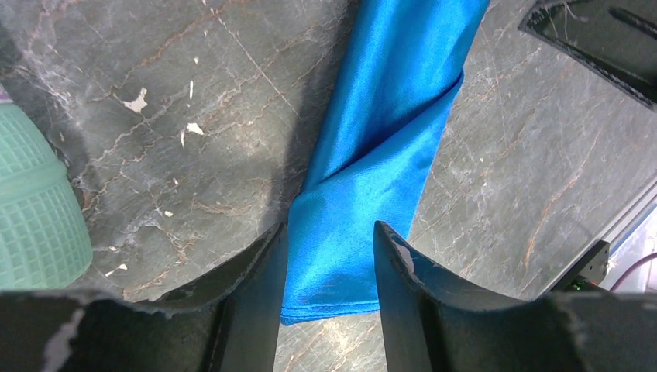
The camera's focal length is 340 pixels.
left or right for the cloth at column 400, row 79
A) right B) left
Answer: A
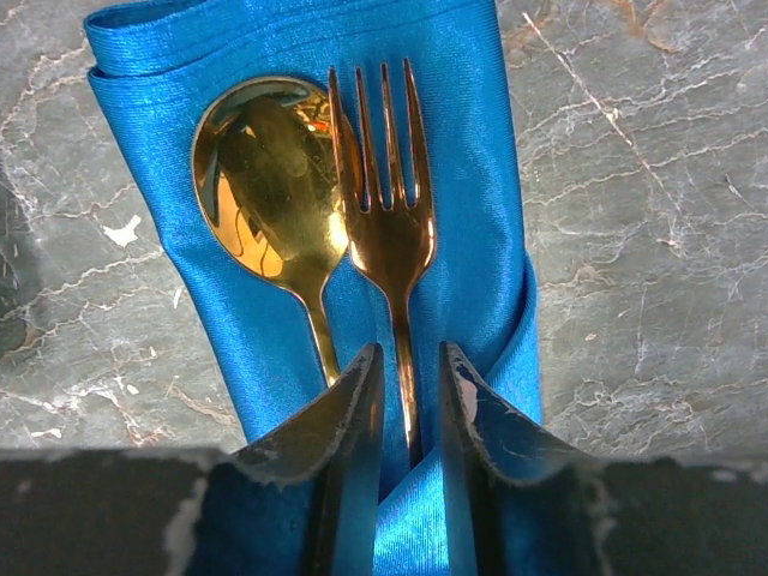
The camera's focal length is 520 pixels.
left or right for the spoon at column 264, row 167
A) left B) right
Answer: A
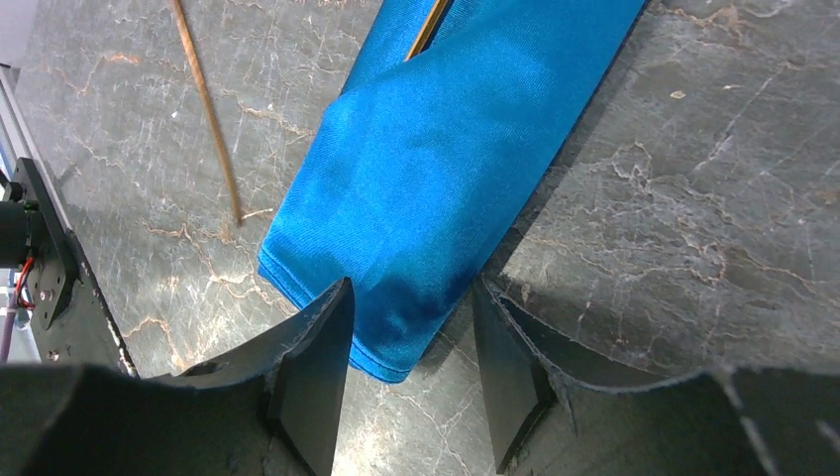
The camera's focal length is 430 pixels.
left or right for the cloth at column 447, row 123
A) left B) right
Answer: B
